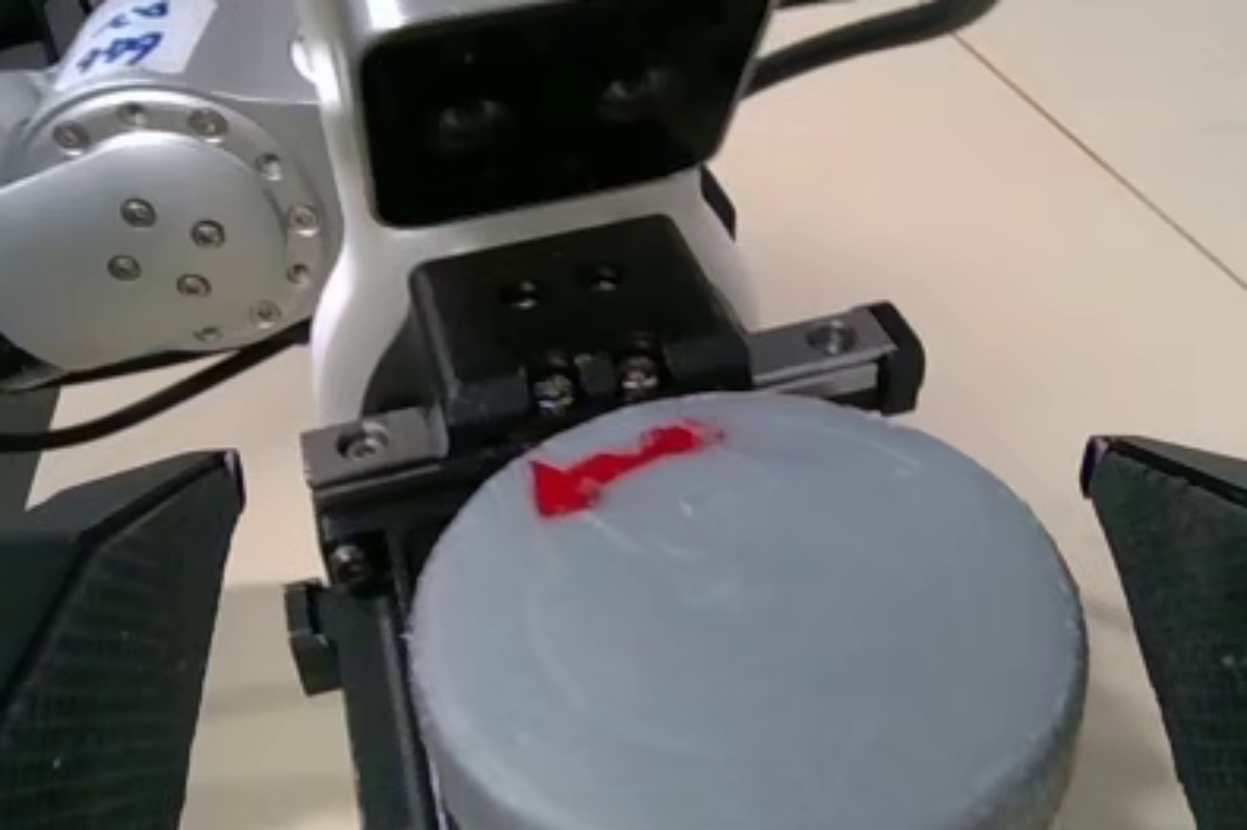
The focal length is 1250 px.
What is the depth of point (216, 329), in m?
0.23
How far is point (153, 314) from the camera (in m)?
0.22
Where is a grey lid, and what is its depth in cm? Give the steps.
Position in the image: (749, 708)
Edges: (415, 680), (1084, 680)
Apparent size = 1084 − 415 = 669 px
Actual size ≈ 4.4 cm
Distance from the camera = focal length × actual size ÷ apparent size = 1250 × 4.4 ÷ 669 = 8.2 cm
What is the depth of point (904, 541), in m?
0.09
